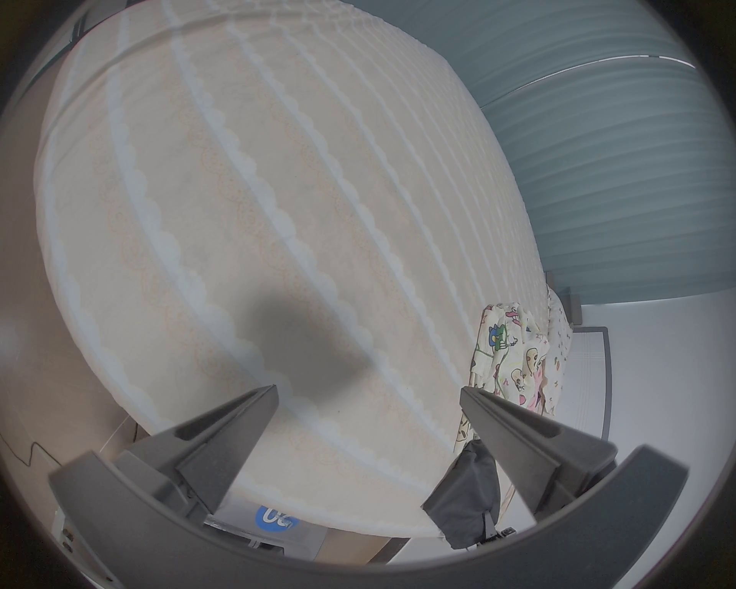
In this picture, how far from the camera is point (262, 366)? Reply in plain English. Around 12 centimetres.
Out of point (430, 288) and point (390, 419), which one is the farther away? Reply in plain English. The farther one is point (430, 288).
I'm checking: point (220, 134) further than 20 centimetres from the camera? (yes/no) No.
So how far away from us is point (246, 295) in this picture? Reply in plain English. 12 centimetres or so.
